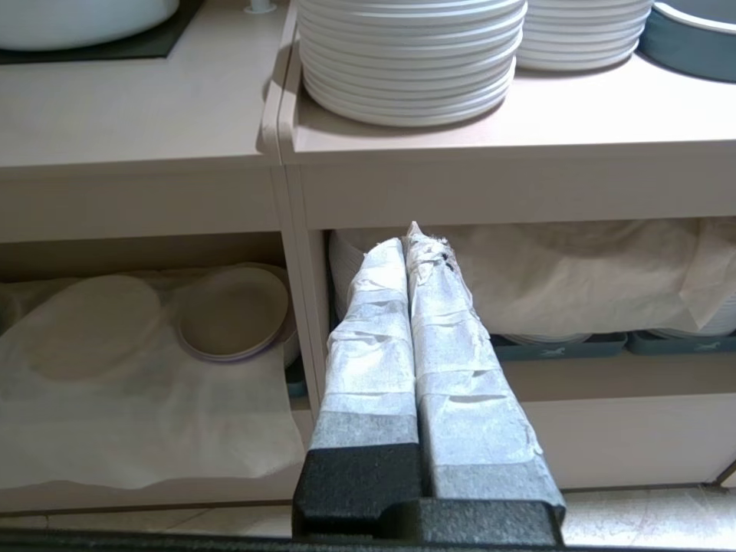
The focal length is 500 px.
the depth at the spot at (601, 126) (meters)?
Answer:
0.506 meters
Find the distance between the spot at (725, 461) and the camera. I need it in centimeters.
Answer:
101.7 centimeters
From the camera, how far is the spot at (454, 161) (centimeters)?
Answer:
48.6 centimeters
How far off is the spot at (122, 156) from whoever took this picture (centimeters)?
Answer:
47.5 centimeters
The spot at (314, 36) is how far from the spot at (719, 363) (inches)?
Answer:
34.1 inches
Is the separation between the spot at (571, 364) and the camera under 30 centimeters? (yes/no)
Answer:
No
